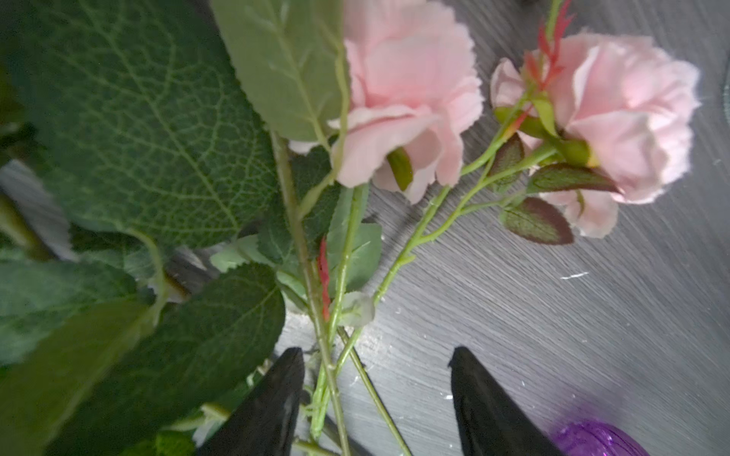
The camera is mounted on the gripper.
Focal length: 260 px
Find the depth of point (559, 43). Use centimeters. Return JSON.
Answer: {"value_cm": 9.3}
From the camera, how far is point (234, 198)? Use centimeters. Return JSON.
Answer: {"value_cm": 7.4}
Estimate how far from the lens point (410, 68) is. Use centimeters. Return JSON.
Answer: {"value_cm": 6.2}
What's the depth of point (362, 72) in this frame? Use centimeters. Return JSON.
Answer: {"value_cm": 6.0}
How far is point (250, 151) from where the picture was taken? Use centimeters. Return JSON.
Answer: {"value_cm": 7.2}
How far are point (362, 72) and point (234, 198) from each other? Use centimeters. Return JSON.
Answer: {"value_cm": 4.9}
